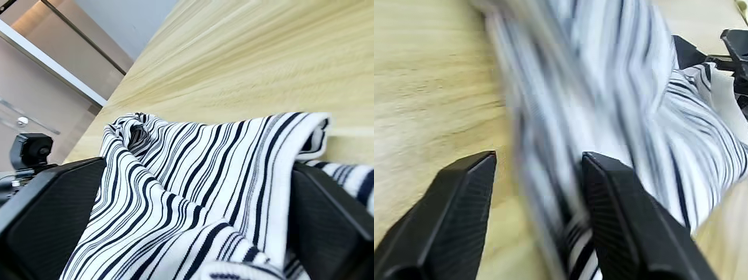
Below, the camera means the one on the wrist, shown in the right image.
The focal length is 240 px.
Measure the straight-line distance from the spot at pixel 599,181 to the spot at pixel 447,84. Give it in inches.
3.3 in
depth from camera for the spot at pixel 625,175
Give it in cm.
7.4 cm
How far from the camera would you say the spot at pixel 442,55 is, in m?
0.114 m
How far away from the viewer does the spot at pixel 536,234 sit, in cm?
10.7 cm
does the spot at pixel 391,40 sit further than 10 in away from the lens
nope
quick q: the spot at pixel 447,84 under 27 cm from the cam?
yep
